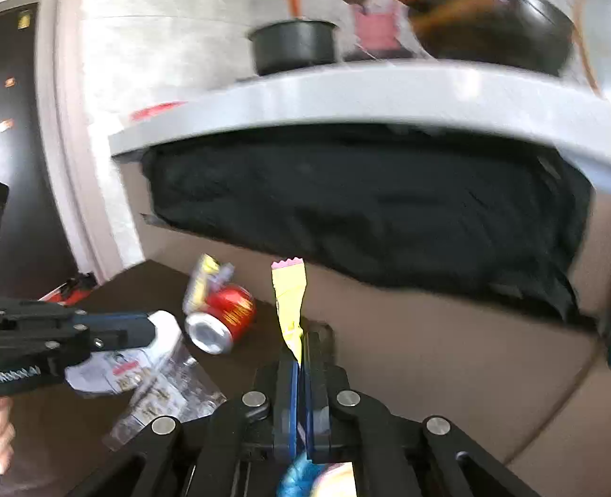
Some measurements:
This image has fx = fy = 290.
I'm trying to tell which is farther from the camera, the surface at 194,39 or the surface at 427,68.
surface at 194,39
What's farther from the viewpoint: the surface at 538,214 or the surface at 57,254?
surface at 57,254
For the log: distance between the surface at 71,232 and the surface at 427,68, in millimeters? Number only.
2089
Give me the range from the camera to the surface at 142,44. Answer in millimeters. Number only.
539
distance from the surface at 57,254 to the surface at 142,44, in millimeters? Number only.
1654
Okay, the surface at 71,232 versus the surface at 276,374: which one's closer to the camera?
surface at 276,374
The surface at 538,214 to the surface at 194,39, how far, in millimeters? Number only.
931
